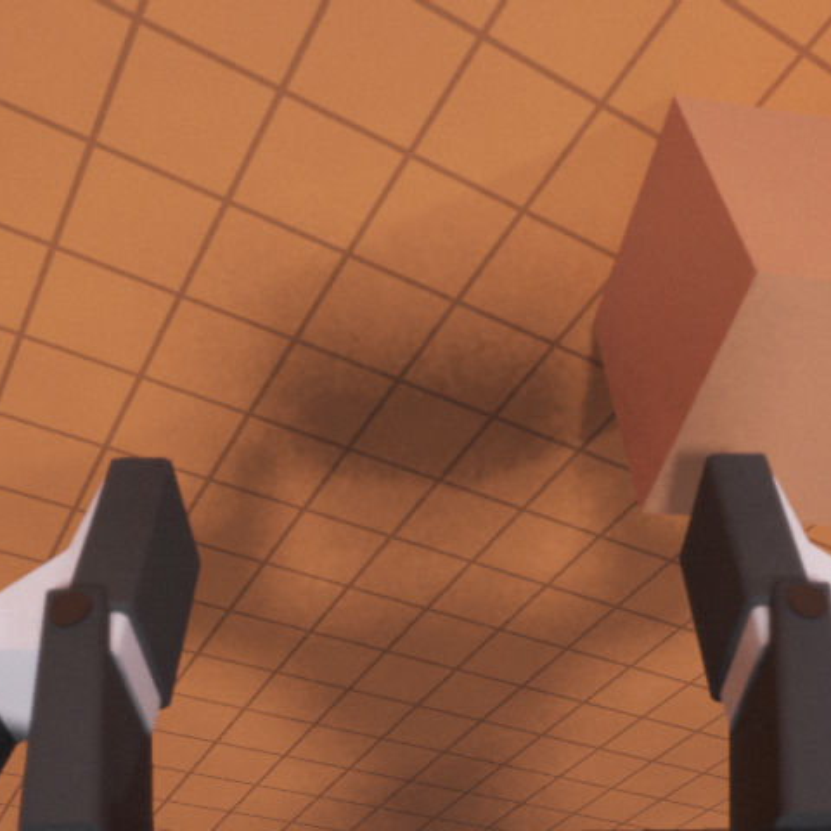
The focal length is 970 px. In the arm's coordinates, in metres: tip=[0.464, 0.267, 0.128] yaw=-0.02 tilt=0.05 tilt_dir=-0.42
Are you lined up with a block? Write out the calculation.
Block: pixel (818, 312)
Where the gripper would land: (425, 269)
Offset right in the image ≈ 0.049 m
Offset up in the image ≈ 0.026 m (as if seen from straight overhead; perspective puts the point's pixel below the landing spot)
Image right, in the arm's axes = (cos(yaw), sin(yaw)) = (cos(-0.02), sin(-0.02)) = (1.000, -0.020)
Image up, in the arm's axes = (-sin(yaw), cos(yaw)) = (0.020, 1.000)
Move = offset right × image right + offset up × image up = 0.049 × (1.000, -0.020) + 0.026 × (0.020, 1.000) = (0.050, 0.025) m
Target = tip + move = (0.464, 0.267) + (0.050, 0.025) = (0.514, 0.292) m
Length of the move = √(0.050² + 0.025²) = 0.056 m
Lined up (within 0.02 m)? 0.056 ≥ 0.02, so no
